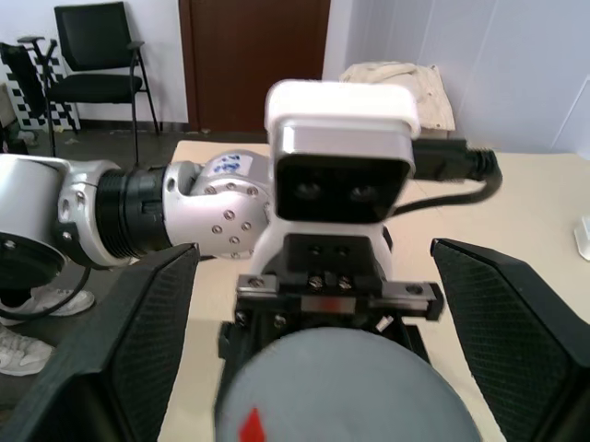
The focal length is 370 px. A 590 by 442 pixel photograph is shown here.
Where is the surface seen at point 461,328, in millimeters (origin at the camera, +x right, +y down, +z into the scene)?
(42, 28, 90)

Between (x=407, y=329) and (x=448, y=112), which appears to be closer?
(x=407, y=329)

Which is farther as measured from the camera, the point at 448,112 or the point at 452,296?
the point at 448,112

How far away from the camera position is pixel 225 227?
0.682 feet

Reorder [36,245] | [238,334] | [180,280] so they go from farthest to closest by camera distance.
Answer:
[36,245] → [238,334] → [180,280]

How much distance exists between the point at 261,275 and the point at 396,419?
0.071 meters

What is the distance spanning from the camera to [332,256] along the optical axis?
0.133 meters

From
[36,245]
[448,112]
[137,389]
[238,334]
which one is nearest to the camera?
[137,389]

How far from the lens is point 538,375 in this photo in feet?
0.206

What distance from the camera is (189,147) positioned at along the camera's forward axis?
0.624 meters

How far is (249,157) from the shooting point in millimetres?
219

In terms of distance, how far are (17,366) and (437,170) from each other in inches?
51.45

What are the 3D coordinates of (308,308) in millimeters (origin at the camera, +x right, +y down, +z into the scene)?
(6, 32, 124)

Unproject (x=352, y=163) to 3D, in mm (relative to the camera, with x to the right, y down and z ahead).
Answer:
(18, -15, 108)

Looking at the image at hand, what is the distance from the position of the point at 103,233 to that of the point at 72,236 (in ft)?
0.056

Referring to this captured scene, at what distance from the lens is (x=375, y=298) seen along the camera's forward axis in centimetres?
12.5

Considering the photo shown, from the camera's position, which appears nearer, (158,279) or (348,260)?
(158,279)

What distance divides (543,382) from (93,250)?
0.219 meters

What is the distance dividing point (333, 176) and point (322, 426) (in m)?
0.070

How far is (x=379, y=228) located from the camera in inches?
5.64

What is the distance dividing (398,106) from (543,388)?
80 mm

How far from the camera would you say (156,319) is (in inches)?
2.84

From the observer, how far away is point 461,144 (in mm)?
126
